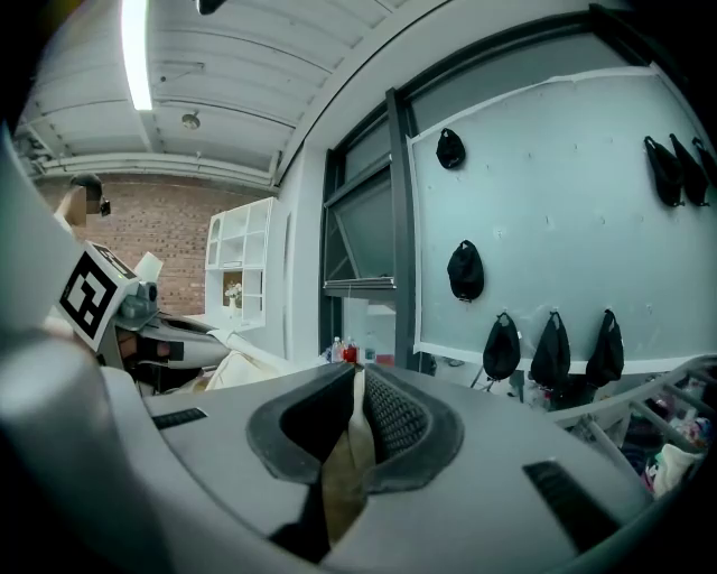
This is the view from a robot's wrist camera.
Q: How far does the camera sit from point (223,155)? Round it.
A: It's about 160 centimeters away.
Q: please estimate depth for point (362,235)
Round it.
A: Approximately 138 centimeters.
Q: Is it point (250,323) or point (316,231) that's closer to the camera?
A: Going with point (250,323).
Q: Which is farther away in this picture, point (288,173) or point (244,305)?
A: Point (288,173), it's more distant.
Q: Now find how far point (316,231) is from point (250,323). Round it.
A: Best guess: 101 centimeters.
